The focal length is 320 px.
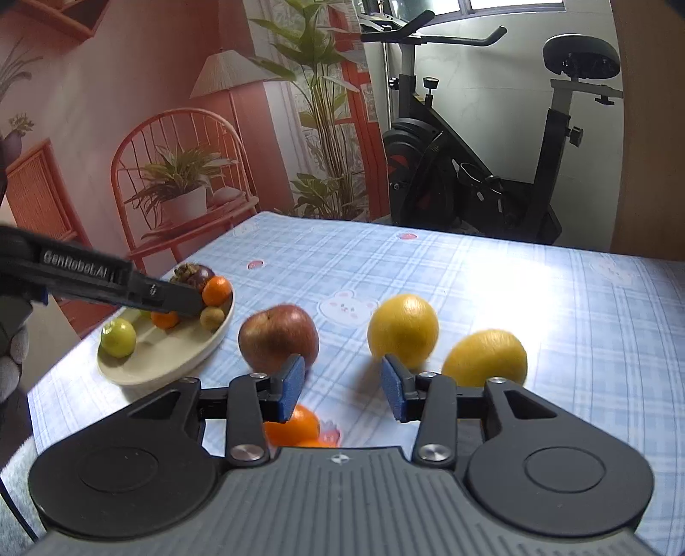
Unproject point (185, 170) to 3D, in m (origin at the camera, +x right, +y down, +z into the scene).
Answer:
(-0.428, -0.311, 0.806)

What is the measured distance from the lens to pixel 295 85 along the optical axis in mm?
868

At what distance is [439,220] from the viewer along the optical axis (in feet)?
3.824

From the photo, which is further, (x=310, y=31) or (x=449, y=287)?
(x=310, y=31)

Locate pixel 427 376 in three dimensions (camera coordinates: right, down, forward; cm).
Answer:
(2.9, 3.1, 9.6)

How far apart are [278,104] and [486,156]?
2.747ft

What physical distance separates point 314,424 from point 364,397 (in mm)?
53

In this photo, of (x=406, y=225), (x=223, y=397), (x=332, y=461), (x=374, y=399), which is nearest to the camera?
(x=332, y=461)

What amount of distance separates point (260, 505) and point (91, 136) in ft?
3.216

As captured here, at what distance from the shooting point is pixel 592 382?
182 mm

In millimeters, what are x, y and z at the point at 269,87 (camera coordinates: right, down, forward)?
(-200, -578, 832)

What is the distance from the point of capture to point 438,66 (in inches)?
43.48

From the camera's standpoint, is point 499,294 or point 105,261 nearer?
point 105,261

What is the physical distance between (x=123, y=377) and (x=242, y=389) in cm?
29.6

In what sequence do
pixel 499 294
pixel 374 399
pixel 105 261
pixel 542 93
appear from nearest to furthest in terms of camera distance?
pixel 105 261
pixel 374 399
pixel 499 294
pixel 542 93

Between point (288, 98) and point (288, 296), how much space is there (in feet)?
2.534

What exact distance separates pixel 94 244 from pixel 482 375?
3.233 ft

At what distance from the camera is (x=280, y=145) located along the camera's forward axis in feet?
3.033

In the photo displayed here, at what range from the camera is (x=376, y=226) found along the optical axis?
0.503 m

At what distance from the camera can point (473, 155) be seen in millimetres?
917

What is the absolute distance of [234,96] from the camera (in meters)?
0.793

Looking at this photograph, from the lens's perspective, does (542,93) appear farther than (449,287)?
Yes

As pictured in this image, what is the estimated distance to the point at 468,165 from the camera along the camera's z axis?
77.7cm
